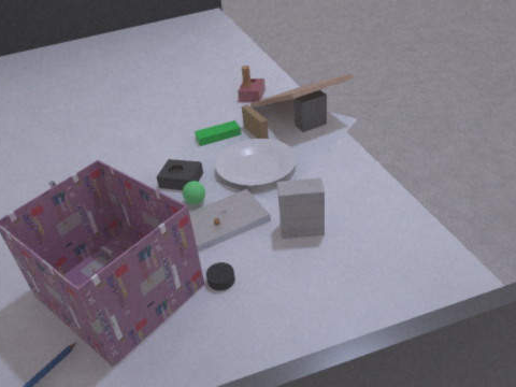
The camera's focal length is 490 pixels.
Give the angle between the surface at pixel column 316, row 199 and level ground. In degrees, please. 90
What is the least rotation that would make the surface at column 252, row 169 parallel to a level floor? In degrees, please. 0
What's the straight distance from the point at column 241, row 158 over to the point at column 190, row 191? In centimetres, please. 17
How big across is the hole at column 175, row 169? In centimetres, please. 3
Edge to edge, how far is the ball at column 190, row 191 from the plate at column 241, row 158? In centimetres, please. 5
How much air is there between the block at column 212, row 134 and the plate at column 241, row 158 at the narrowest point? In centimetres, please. 5
